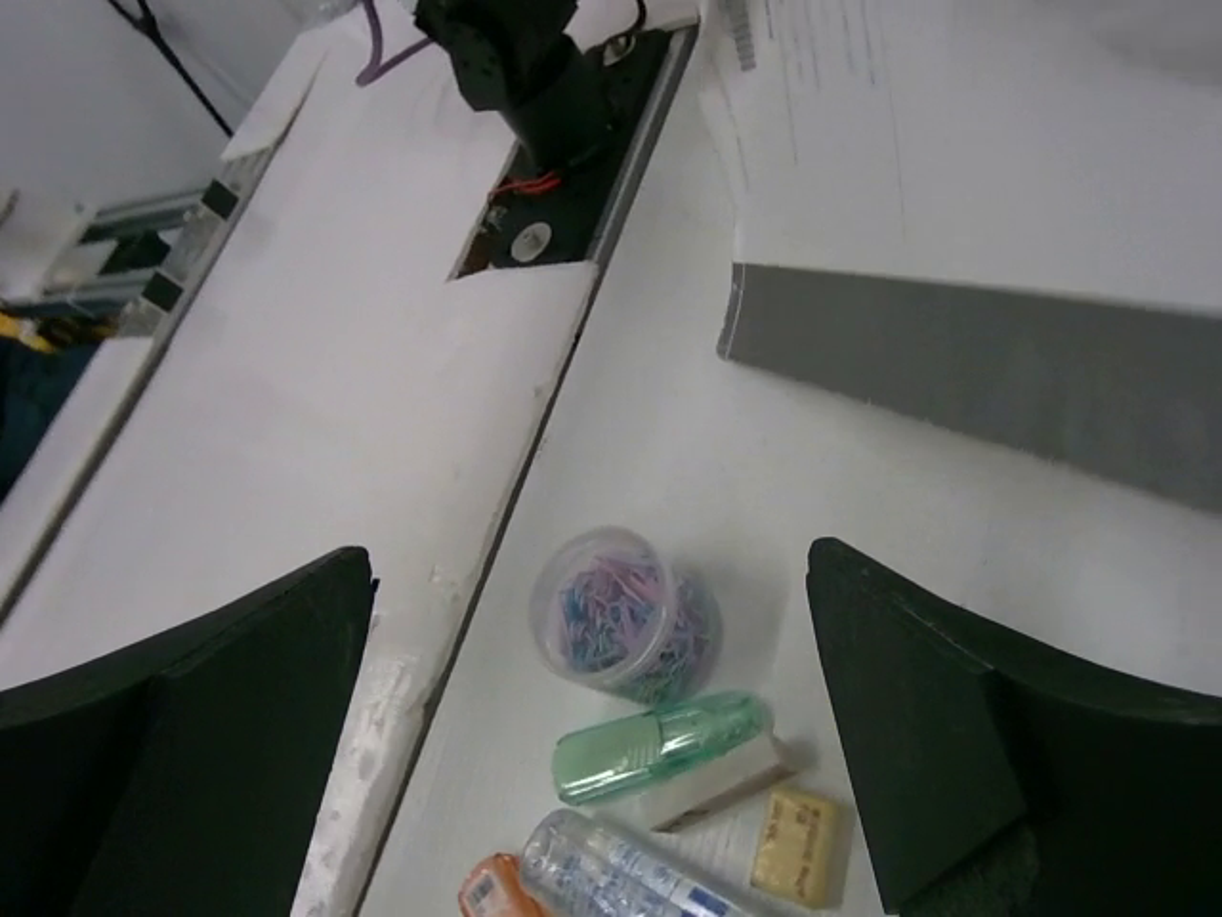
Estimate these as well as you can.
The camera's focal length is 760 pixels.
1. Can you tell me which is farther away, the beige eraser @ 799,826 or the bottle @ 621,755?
the bottle
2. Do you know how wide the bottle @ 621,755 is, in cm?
2.4 cm
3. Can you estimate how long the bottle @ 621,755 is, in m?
0.088 m
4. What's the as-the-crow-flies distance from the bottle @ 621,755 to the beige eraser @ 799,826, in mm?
72 mm
